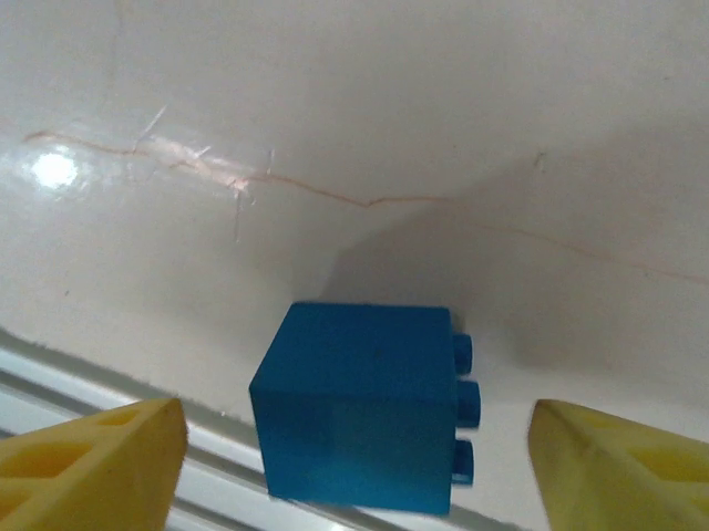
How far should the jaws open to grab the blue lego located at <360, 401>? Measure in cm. ~4.2 centimetres
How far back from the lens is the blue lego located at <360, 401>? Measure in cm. ~7.8 centimetres
